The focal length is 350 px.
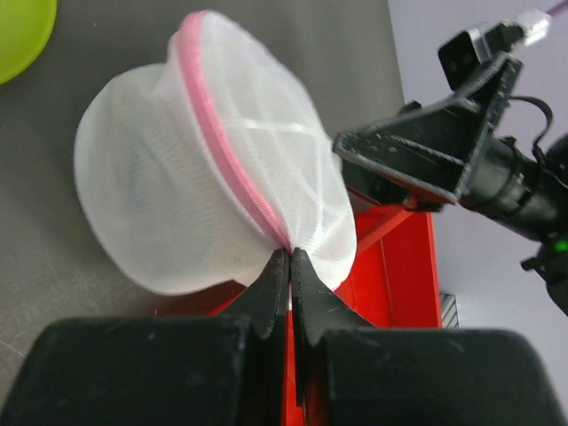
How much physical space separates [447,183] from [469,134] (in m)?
0.04

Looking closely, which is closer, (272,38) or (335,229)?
(335,229)

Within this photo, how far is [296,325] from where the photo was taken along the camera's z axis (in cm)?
7.2

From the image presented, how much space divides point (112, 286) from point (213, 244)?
0.16m

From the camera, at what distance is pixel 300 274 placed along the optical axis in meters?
0.11

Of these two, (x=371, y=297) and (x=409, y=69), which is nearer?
(x=371, y=297)

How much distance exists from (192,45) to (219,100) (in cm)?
2.5

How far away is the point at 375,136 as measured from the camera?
216mm

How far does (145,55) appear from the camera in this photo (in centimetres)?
26.9

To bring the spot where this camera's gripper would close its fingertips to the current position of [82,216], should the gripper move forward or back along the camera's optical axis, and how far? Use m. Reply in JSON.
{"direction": "forward", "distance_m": 0.097}

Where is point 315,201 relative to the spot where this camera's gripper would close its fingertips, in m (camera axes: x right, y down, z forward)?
(0.011, -0.025, 0.008)

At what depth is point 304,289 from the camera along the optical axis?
0.10m

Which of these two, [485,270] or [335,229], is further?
[485,270]

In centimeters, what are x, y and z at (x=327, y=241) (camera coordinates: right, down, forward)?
(1.8, 1.3, 15.9)

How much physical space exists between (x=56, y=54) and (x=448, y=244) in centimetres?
69.1

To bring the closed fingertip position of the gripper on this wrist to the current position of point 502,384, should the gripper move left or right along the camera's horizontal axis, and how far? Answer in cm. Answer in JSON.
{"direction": "right", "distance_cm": 1.8}

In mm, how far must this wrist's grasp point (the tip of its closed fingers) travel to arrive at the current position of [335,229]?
29

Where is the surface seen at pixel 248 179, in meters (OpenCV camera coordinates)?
(-0.015, -0.013, 0.135)

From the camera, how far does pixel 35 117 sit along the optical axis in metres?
0.22

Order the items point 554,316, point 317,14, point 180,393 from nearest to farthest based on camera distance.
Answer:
point 180,393 → point 317,14 → point 554,316

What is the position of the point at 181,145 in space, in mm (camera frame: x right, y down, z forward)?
(-44, -28, 141)

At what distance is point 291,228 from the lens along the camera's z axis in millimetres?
143

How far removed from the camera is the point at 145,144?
0.504 ft

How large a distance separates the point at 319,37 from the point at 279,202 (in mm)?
335

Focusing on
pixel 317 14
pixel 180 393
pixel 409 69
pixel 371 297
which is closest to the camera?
pixel 180 393

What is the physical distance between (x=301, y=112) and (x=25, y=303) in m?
0.22

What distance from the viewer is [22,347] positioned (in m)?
0.23
